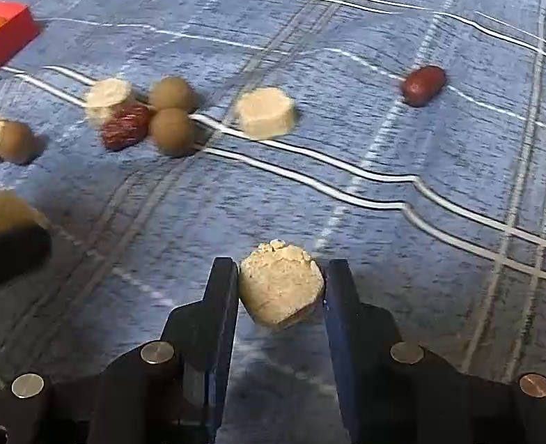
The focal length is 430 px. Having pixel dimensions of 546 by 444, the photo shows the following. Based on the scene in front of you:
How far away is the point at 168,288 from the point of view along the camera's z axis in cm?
15.9

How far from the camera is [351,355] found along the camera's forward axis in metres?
0.079

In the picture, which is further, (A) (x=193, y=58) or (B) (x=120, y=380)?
(A) (x=193, y=58)

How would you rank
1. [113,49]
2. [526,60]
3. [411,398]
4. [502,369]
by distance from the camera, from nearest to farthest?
1. [411,398]
2. [502,369]
3. [526,60]
4. [113,49]

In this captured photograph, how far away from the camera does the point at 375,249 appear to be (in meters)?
0.157

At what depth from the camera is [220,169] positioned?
0.189 meters

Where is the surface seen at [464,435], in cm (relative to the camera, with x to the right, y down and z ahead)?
(2.9, 3.4, 5.6)

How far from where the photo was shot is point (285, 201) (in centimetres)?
17.5

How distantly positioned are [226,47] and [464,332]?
20.6 centimetres

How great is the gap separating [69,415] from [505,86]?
23.4 centimetres

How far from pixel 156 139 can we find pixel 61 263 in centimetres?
7.2

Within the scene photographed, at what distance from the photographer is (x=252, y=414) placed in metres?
0.128

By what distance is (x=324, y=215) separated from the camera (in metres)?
0.169

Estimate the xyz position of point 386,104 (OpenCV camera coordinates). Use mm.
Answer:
(57, -58, 202)

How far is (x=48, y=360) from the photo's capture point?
14.4 centimetres

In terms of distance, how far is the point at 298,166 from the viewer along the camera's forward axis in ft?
0.606

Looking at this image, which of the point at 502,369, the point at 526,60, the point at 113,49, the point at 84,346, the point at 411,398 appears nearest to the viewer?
the point at 411,398

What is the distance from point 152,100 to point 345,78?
0.102 metres

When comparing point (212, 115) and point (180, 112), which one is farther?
point (212, 115)

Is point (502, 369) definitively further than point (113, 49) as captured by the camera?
No

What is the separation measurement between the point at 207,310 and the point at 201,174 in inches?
4.13

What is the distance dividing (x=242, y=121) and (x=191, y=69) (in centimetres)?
6.8

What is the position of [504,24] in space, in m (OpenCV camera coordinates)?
(0.154, -0.127, 0.231)
